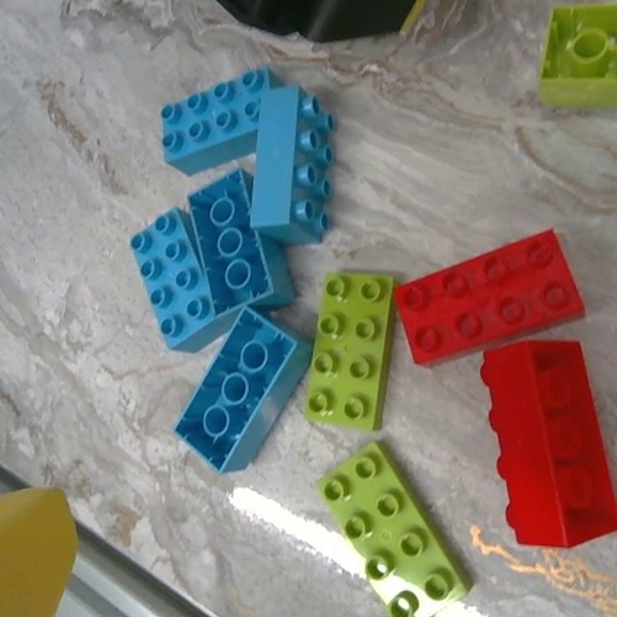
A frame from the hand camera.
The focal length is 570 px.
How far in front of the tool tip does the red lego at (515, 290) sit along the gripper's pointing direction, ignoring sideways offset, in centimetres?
11.6 centimetres
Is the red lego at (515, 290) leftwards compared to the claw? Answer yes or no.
no
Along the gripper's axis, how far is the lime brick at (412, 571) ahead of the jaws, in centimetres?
7.6 centimetres
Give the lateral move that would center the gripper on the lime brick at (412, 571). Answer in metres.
0.024 metres to the right
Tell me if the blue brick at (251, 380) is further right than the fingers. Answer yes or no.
no
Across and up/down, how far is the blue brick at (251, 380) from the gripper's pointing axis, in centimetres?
4.0 centimetres to the left / 6.2 centimetres down
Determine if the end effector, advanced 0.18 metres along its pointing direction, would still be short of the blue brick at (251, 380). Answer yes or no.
no
